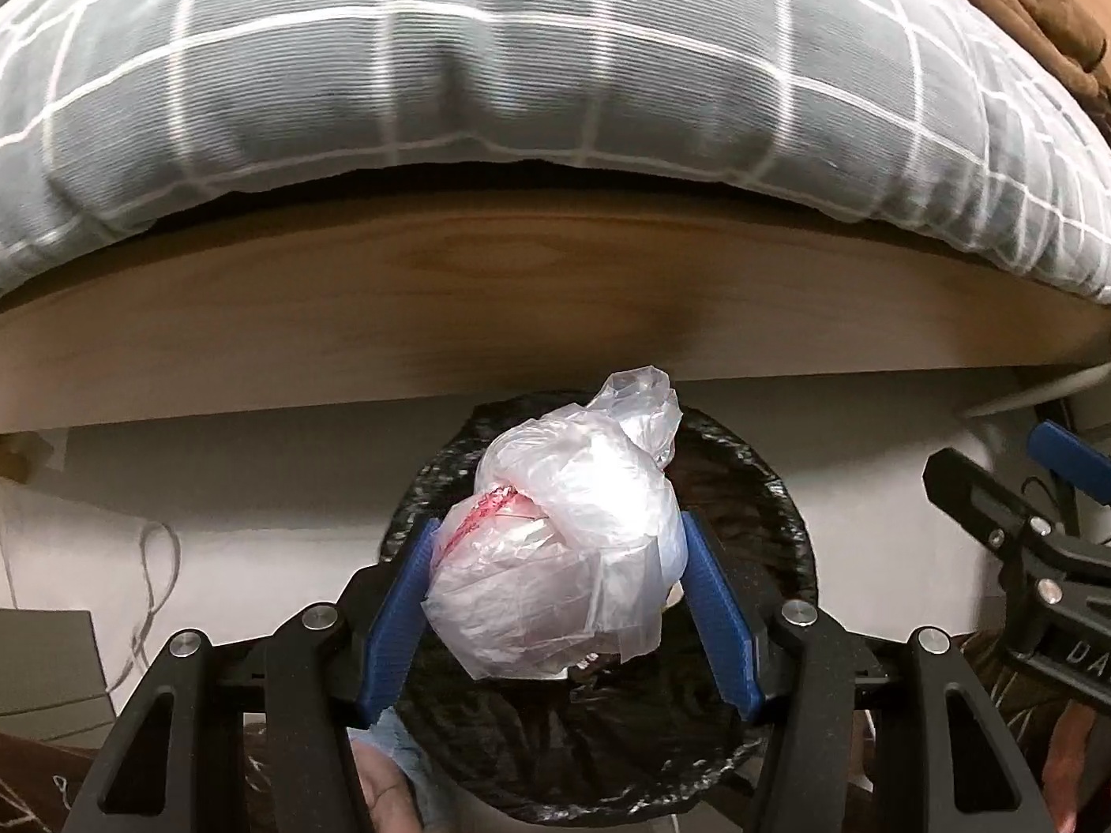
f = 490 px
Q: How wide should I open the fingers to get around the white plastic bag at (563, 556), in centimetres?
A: 5.4 cm
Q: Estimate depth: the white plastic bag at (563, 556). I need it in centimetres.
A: 9.2 cm
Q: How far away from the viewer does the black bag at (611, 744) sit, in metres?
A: 0.294 m
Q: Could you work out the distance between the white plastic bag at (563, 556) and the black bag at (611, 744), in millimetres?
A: 301 mm
